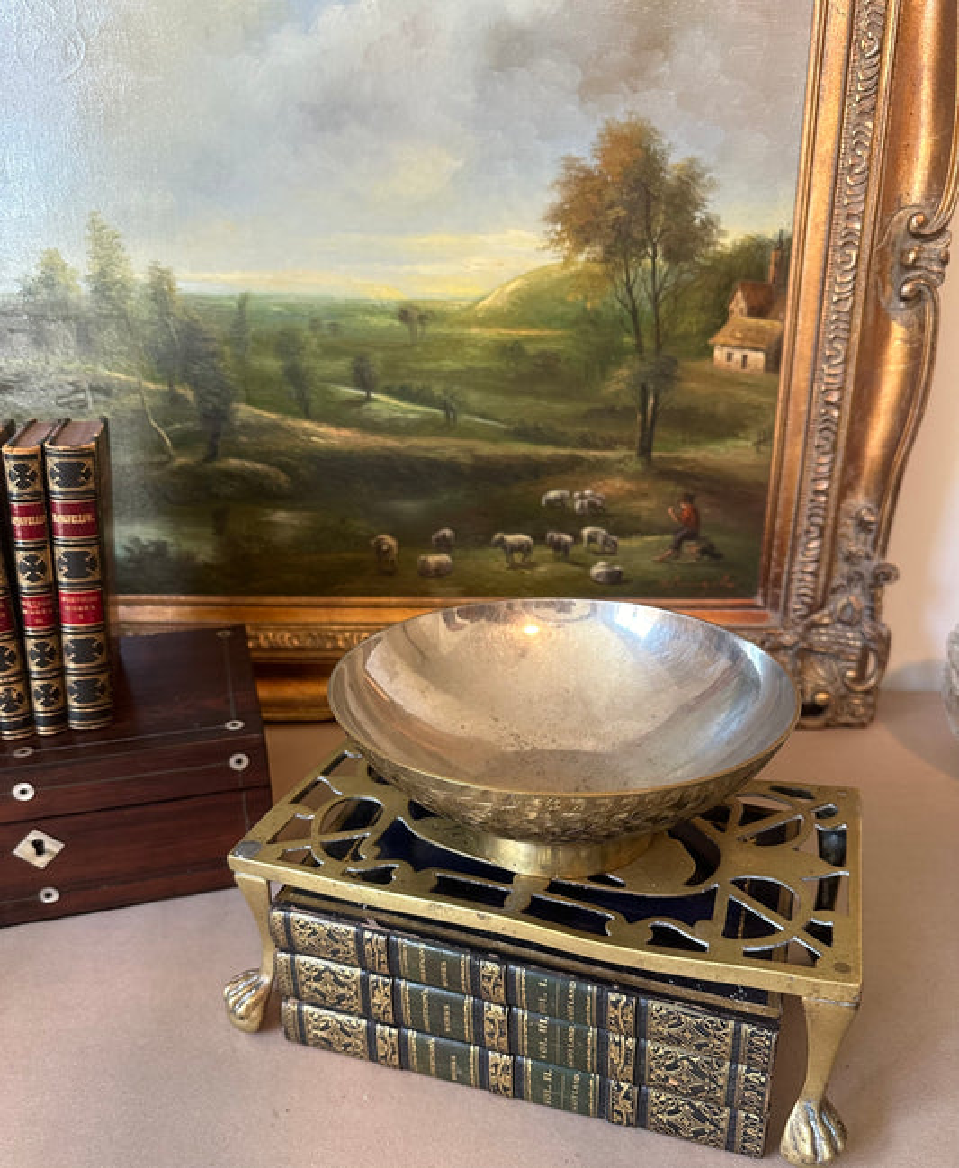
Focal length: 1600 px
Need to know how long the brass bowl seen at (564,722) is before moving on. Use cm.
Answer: Roughly 18.7 centimeters at its longest.
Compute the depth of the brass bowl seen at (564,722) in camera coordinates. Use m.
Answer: Roughly 0.672 meters.
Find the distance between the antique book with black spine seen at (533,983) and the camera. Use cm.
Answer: Roughly 58.8 centimeters.
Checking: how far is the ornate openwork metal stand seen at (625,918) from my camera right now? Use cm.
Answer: Around 59.4 centimeters.
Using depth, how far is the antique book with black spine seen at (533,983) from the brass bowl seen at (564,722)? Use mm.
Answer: Just about 123 millimeters.
